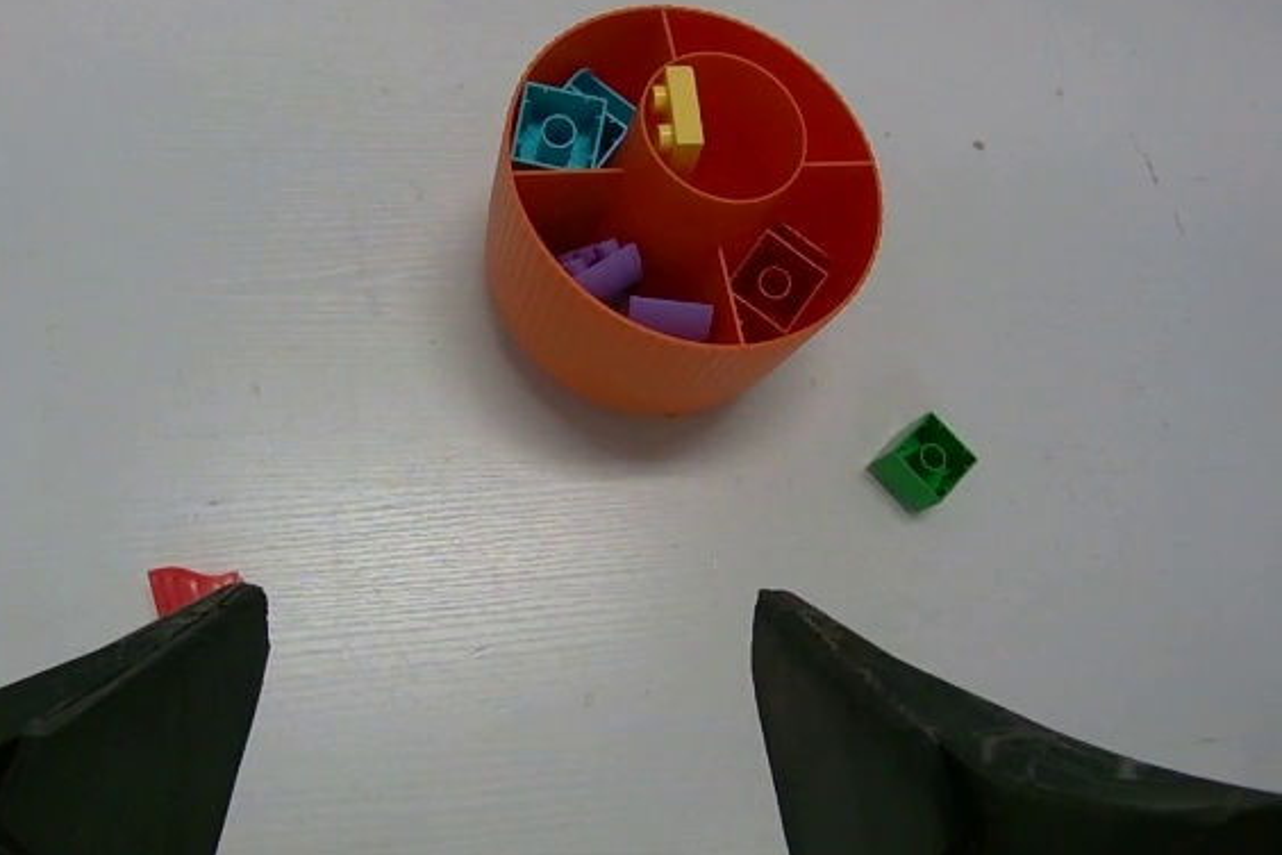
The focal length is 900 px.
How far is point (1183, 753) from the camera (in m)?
0.41
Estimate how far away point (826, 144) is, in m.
0.36
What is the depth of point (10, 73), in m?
0.40
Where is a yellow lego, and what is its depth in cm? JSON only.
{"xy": [673, 98], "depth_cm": 30.5}
